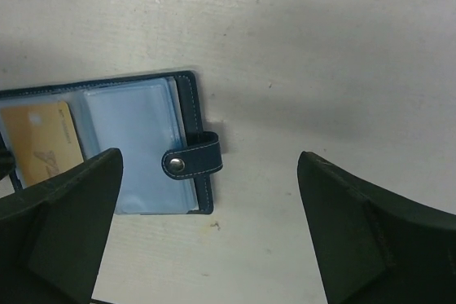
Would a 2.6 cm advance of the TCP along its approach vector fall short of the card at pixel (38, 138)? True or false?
true

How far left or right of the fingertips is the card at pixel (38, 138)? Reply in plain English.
The sideways correction needed to align the end effector with the card at pixel (38, 138) is 4.8 in left.

